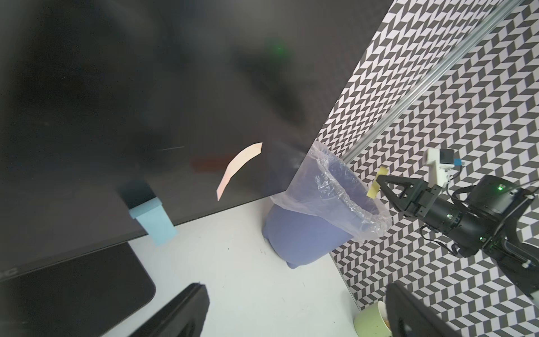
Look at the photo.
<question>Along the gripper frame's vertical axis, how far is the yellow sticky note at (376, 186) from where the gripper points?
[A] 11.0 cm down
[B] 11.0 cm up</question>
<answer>[A]</answer>
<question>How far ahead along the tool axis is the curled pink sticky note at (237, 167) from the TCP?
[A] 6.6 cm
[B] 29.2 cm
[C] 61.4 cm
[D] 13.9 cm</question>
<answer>[D]</answer>
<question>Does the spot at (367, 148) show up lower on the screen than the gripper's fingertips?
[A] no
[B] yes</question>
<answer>[A]</answer>
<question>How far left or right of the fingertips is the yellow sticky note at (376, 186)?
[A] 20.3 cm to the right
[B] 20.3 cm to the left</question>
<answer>[A]</answer>
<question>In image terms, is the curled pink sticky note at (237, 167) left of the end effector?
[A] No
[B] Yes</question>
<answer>[B]</answer>
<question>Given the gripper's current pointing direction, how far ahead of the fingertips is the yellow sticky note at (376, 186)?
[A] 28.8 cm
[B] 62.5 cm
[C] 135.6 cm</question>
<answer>[A]</answer>
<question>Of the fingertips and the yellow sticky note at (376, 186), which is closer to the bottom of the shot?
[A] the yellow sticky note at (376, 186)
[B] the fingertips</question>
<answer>[B]</answer>
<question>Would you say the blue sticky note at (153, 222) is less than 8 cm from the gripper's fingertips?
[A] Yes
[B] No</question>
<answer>[B]</answer>
